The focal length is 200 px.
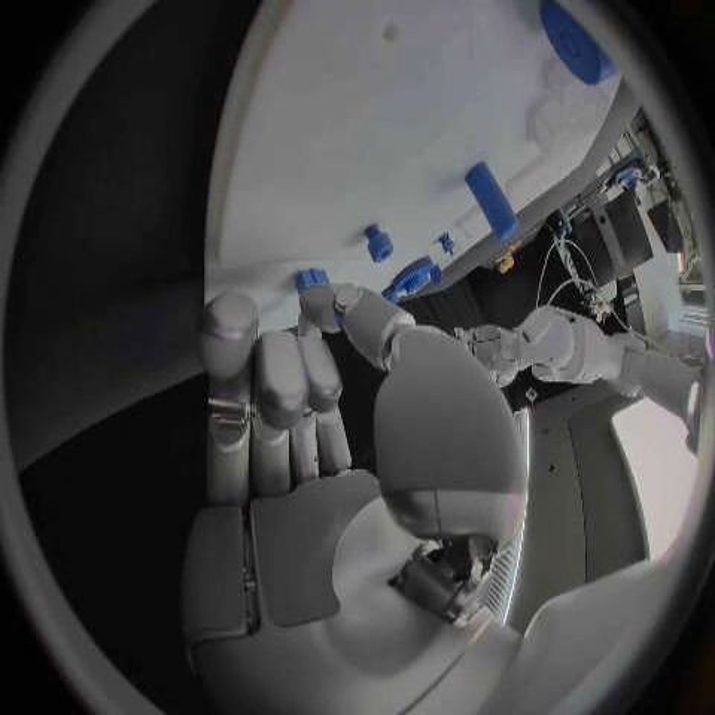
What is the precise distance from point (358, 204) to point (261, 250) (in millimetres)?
48

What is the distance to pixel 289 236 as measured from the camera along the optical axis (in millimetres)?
81

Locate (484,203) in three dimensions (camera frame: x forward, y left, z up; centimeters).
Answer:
(9.1, -7.9, 7.3)

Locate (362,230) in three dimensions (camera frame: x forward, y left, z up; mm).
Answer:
(110, -6, 60)

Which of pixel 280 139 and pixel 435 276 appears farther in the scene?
pixel 435 276

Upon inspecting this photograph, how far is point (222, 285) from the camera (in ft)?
0.33

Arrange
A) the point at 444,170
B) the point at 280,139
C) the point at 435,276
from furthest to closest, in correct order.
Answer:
the point at 435,276 → the point at 444,170 → the point at 280,139

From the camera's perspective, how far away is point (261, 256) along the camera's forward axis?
0.08 metres

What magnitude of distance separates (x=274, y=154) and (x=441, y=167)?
0.284ft

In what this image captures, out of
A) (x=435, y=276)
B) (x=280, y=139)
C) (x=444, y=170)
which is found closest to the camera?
(x=280, y=139)

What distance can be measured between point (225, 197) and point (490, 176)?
137mm

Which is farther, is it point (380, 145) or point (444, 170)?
point (444, 170)

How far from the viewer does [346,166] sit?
61 millimetres

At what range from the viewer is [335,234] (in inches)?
3.96

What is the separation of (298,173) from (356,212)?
0.04 metres

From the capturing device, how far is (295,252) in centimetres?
9.5

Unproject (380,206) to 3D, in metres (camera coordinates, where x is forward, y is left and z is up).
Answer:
(0.095, -0.015, 0.064)

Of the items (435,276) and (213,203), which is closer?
(213,203)

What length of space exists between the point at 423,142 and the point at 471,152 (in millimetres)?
42

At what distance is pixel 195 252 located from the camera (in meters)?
0.08

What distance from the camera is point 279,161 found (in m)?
0.05

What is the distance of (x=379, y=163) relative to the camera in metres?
0.07

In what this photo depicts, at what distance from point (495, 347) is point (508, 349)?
0.03 meters
